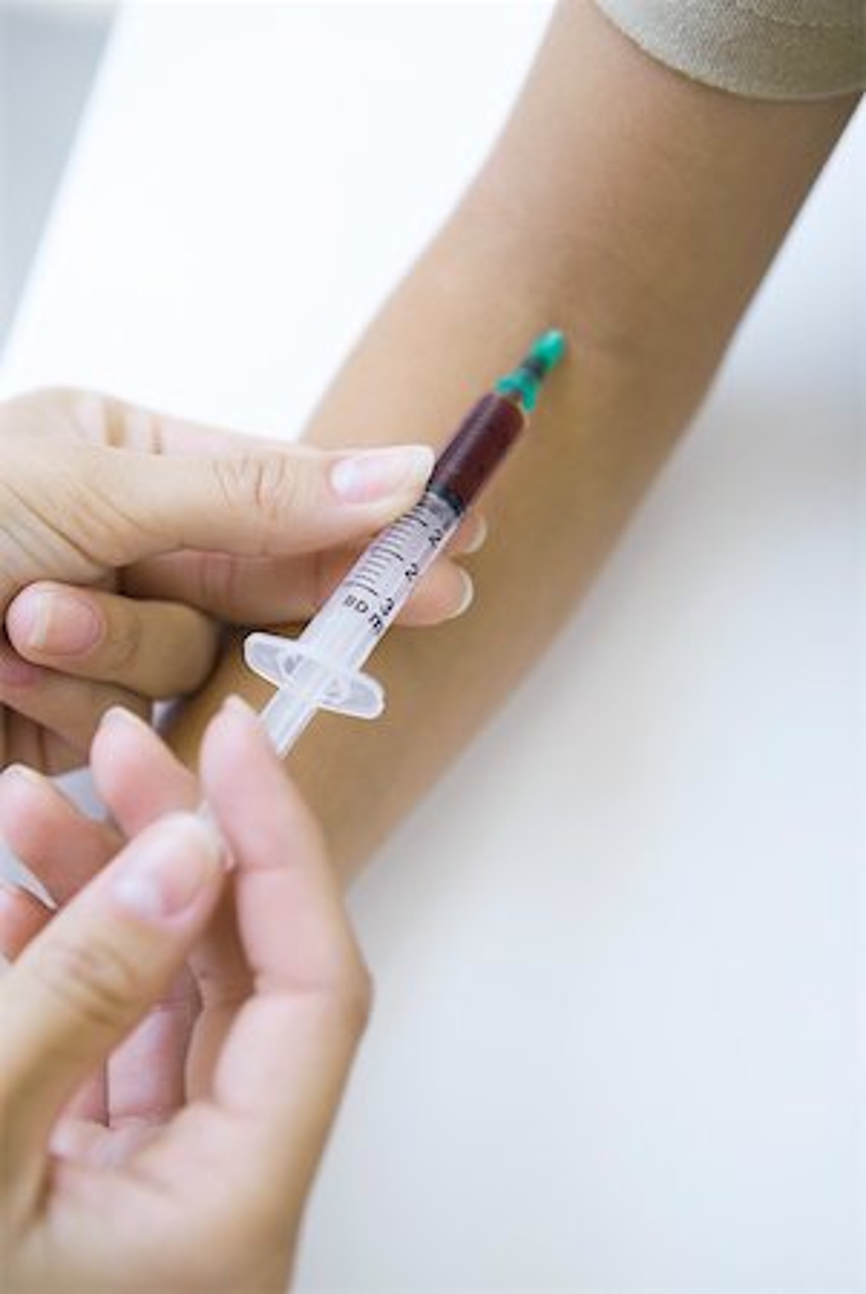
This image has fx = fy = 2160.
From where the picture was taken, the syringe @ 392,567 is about 14.3 inches away.
